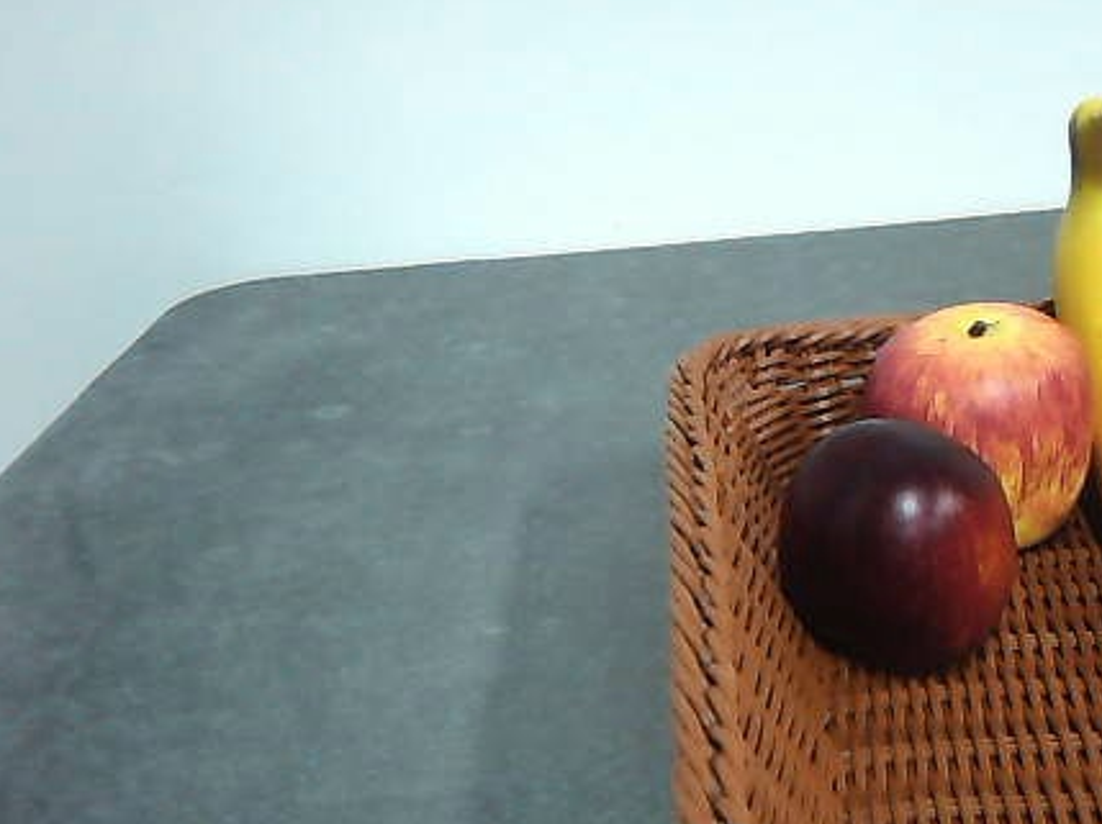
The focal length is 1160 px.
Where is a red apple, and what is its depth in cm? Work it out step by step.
Position in the image: (990, 373)
Endpoints: (913, 322), (1084, 473)
Apparent span = √((1084 − 913)² + (473 − 322)²) = 228 px
Physical span ≈ 6.8 cm
Distance from the camera = focal length × physical span ÷ apparent span = 1160 × 6.8 ÷ 228 = 34.6 cm
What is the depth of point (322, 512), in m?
0.441
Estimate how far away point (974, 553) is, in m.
0.293
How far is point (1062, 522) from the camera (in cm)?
35.6
